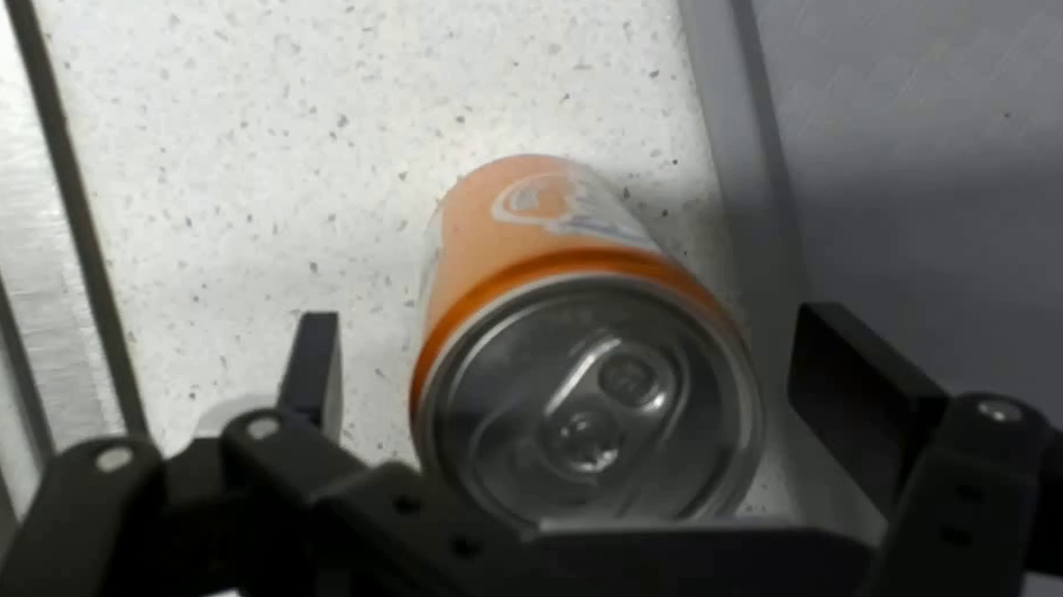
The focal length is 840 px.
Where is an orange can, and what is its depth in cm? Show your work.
Pixel: (588, 418)
Edges: (422, 339), (741, 339)
Size in pixels = 741 - 422 = 319 px
Actual size ≈ 4.9 cm
Distance from the camera = focal length × actual size / size in pixels = 840 × 4.9 / 319 = 12.9 cm
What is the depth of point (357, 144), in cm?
22.4
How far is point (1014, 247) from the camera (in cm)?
22.2
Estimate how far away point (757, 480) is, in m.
0.240
